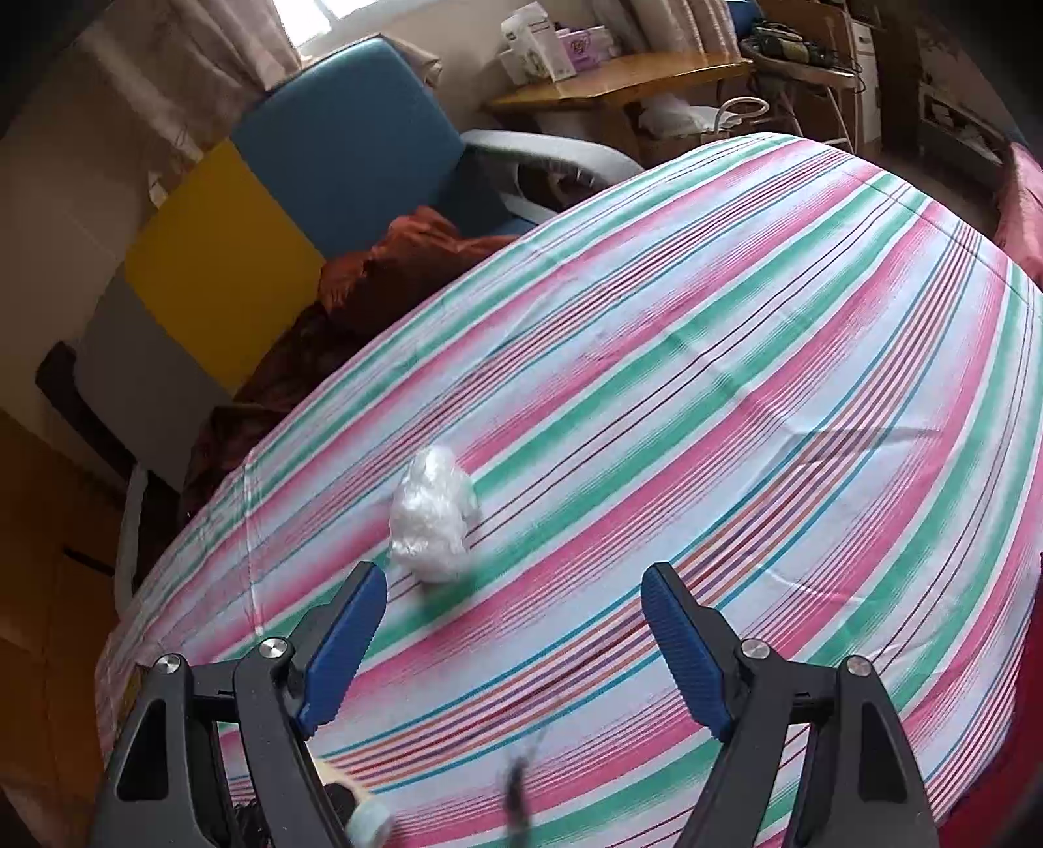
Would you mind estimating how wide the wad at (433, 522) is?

Maybe 4.9 cm.

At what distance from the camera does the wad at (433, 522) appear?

It's roughly 19.3 cm from the lens.

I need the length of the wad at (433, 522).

It measures roughly 7.4 cm.

